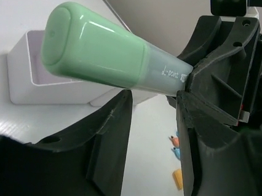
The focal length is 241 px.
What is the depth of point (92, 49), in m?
0.09
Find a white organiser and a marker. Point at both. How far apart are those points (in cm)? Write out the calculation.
White organiser: at (22, 78), depth ≈ 33.9 cm
Marker: at (96, 53), depth ≈ 9.4 cm
Gap across the image ≈ 17.4 cm
Depth gap = 33.9 - 9.4 = 24.5 cm
Straight-line distance = sqrt(gap across the image^2 + depth gap^2) = sqrt(17.4^2 + 24.5^2) = 30.1 cm
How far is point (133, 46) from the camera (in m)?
0.11
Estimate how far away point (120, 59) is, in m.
0.10
